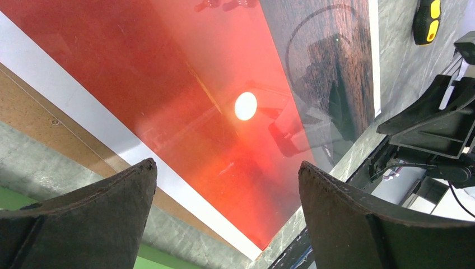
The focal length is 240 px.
tool tip to the black-and-yellow tool handle: 15 inches
